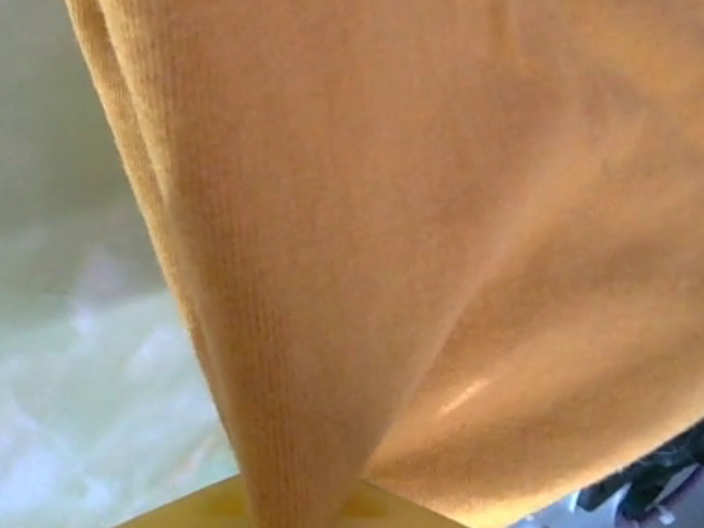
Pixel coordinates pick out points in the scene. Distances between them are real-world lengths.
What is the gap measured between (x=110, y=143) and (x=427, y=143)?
2.33 inches

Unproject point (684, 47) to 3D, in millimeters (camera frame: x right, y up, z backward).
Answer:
(88, 58, -199)

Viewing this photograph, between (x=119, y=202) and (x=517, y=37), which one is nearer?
(x=119, y=202)

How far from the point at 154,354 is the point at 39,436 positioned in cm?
2.8

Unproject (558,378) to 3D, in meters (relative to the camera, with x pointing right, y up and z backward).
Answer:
(0.050, -0.028, -0.185)

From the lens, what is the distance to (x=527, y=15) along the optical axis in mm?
161

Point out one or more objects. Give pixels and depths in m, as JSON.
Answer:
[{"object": "cloth", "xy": [467, 165], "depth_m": 0.151}]

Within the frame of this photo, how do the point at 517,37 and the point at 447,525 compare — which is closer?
the point at 447,525

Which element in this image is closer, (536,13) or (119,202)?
(119,202)

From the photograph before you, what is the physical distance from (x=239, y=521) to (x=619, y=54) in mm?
155

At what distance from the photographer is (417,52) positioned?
139 mm

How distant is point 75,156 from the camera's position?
0.122 meters

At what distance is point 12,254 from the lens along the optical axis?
0.121 metres

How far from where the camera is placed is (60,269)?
0.128 metres

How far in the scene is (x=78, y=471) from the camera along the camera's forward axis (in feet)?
0.492

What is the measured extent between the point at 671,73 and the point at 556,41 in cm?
4.7

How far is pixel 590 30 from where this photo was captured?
176 mm

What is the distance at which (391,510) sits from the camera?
0.080m
